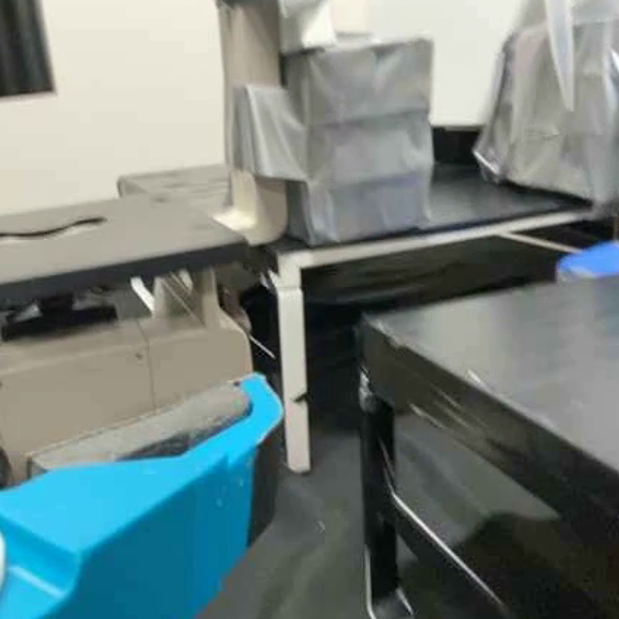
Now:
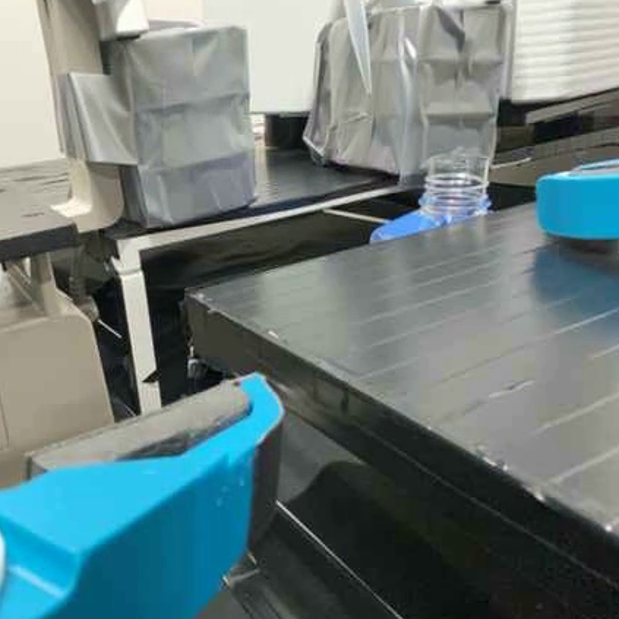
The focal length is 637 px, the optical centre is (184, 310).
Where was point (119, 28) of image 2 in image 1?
[305, 41]
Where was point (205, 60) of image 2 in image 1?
[388, 74]
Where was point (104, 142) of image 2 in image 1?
[275, 156]
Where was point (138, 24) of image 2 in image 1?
[325, 37]
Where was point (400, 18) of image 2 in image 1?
[606, 29]
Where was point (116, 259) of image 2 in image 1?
[274, 274]
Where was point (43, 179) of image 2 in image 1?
[193, 186]
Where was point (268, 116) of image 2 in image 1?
[433, 129]
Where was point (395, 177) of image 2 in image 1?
[589, 203]
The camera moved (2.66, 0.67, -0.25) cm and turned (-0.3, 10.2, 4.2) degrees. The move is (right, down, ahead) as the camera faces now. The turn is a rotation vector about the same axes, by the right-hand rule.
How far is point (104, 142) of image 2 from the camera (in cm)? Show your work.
In image 1: (275, 156)
Lens distortion: small
Without the rotation = (275, 156) rotated by (0.3, -10.2, -4.2) degrees = (150, 152)
Disparity in x = 150 - 104 = 46 px
Pixels from centre = 150 - 184 = -34 px
Depth = (focal length * move right - pixels from centre * move ahead) / disparity = (637 * 2.66 - (-34) * (-0.25)) / 46 = (1694.42 - 8.5) / 46 = 1685.92 / 46 = 36.7 cm
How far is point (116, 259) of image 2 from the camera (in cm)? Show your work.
In image 1: (274, 274)
Lens distortion: small
Without the rotation = (274, 274) rotated by (0.3, -10.2, -4.2) degrees = (157, 269)
Disparity in x = 157 - 116 = 41 px
Pixels from centre = 157 - 184 = -27 px
Depth = (focal length * move right - pixels from centre * move ahead) / disparity = (637 * 2.66 - (-27) * (-0.25)) / 41 = (1694.42 - 6.75) / 41 = 1687.67 / 41 = 41.2 cm
